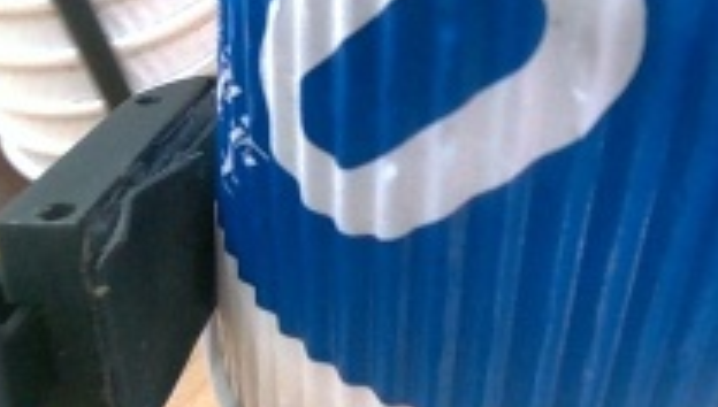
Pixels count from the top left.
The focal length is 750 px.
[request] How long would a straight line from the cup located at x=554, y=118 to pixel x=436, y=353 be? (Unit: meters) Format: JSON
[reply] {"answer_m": 0.024}
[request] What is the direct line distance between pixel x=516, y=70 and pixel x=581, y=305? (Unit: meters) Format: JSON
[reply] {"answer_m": 0.020}
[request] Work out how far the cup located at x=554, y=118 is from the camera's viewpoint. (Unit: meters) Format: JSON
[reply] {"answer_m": 0.052}
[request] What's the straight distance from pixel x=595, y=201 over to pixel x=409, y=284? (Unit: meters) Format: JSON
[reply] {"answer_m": 0.017}
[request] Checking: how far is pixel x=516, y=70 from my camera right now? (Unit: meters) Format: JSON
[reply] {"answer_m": 0.051}
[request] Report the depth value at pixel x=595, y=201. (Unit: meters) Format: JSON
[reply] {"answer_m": 0.055}
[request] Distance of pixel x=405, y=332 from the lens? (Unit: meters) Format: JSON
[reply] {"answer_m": 0.064}
